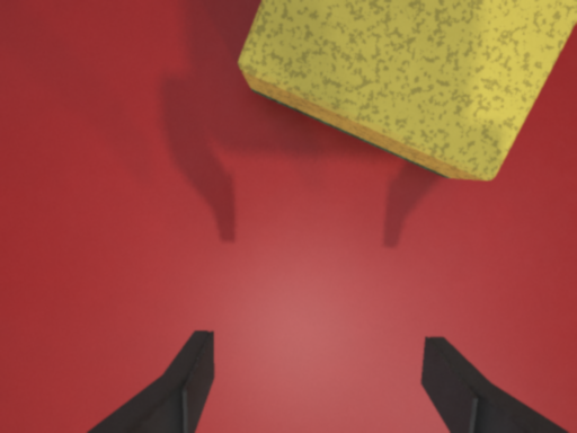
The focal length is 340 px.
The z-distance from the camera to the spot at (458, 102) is 5 in.
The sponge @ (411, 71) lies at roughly 5 in from the camera.
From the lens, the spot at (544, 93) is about 7 in away.
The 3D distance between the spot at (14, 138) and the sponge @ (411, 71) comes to 8 in.
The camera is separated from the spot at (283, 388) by 7 in.
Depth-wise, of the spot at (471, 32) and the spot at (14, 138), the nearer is the spot at (471, 32).
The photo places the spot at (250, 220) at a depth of 7 in.
